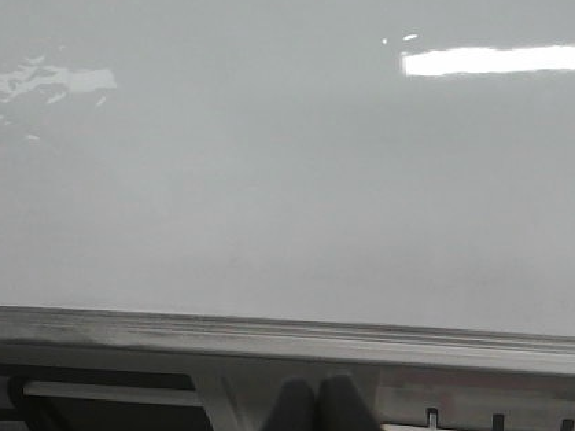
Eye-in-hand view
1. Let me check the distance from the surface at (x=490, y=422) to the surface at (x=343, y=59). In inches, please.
10.0in
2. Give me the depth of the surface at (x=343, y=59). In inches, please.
11.6in
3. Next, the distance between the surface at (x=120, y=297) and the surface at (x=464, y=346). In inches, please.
6.9in
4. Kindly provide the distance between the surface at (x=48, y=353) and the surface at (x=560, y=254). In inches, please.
11.0in
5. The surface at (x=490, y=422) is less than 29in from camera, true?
yes
